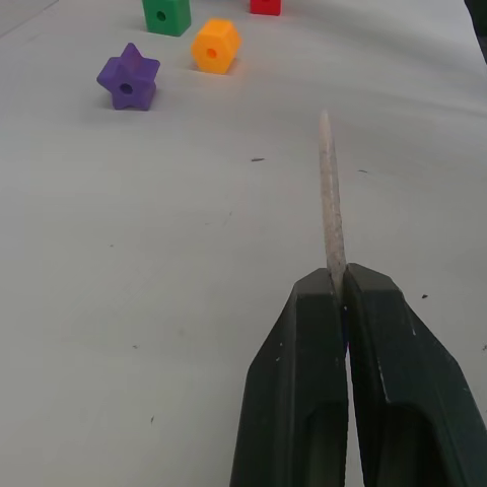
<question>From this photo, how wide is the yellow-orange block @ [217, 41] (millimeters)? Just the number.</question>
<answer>29</answer>
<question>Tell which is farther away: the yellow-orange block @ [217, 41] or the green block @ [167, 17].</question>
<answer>green block</answer>
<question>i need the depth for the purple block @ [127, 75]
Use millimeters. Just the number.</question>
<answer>239</answer>
